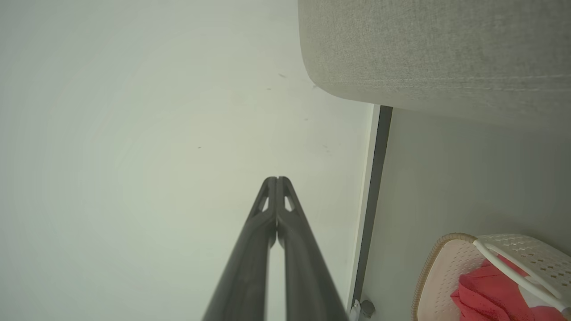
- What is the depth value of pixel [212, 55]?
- 54 centimetres
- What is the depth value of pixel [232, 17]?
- 51 centimetres
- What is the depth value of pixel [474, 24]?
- 11 centimetres
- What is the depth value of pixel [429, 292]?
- 45 centimetres
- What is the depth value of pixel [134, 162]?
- 61 centimetres
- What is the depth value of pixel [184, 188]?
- 67 centimetres
